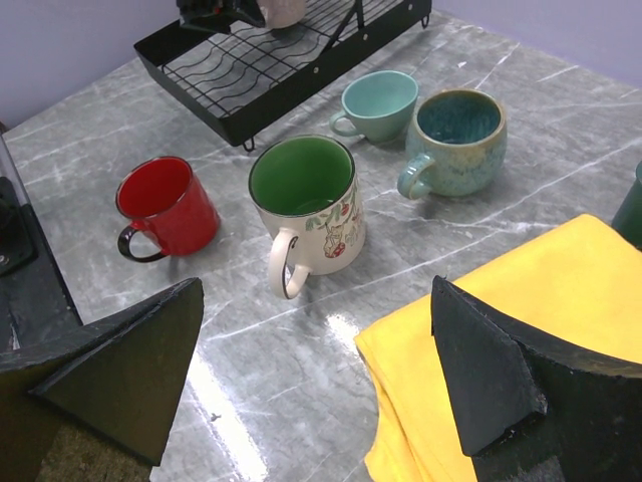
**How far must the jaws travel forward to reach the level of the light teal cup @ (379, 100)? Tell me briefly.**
The approach-axis offset between the TCP and the light teal cup @ (379, 100) is 39.6 centimeters.

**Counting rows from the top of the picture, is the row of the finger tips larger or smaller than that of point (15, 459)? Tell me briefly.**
The row number is smaller for the finger tips.

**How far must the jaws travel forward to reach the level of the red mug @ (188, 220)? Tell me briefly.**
The approach-axis offset between the TCP and the red mug @ (188, 220) is 20.8 centimeters.

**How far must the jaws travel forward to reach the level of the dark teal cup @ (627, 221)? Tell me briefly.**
The approach-axis offset between the TCP and the dark teal cup @ (627, 221) is 16.5 centimeters.

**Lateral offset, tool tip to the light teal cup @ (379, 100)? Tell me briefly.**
Laterally, the light teal cup @ (379, 100) lies away from the gripper tips by 7.0 centimeters right.

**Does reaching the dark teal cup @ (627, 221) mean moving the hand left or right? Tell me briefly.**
To bring the tool in line with the dark teal cup @ (627, 221), nudge it right.

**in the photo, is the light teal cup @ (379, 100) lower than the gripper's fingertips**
No.

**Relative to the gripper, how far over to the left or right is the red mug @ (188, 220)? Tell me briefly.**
The lateral offset of the red mug @ (188, 220) from the gripper fingertips is 15.0 centimeters left.

